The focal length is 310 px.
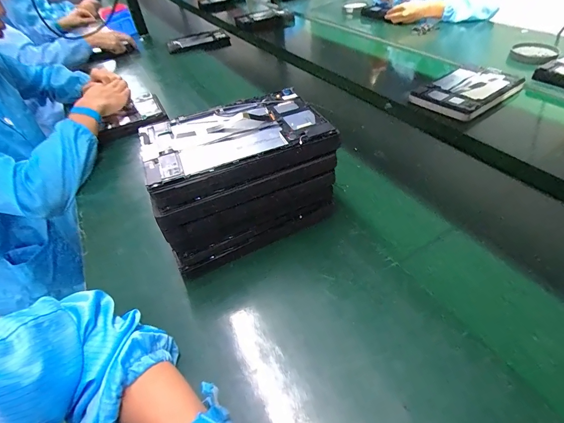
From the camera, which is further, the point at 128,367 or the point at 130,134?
the point at 130,134

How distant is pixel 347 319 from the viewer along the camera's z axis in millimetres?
381

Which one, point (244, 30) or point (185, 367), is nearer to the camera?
point (185, 367)

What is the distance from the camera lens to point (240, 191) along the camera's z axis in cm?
39.5

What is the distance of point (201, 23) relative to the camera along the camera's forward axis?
2.20 metres

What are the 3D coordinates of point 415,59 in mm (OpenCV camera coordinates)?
(641, -730, 1504)

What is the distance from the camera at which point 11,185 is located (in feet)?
1.97

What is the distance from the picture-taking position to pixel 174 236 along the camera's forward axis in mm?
399

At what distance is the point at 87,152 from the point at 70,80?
50.3 cm

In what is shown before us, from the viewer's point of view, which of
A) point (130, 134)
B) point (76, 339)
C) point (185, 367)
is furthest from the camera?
point (130, 134)

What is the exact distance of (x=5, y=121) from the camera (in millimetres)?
784

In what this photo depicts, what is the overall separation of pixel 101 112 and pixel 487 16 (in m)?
1.43

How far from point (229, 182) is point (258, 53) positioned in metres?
1.14

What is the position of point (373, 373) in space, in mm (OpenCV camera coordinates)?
(98, 174, 335)

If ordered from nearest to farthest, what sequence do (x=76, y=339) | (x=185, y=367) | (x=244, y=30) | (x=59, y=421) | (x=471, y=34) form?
1. (x=59, y=421)
2. (x=76, y=339)
3. (x=185, y=367)
4. (x=471, y=34)
5. (x=244, y=30)

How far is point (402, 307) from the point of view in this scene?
0.38 m

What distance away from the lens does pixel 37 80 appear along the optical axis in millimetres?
1070

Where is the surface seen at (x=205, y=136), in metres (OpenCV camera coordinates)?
(-0.105, -0.104, 0.431)

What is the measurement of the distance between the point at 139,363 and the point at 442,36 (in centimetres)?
156.9

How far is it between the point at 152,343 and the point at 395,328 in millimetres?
271

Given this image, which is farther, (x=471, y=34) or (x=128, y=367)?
(x=471, y=34)

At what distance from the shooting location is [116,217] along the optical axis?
24.06 inches

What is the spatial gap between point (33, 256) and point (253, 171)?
2.536 feet
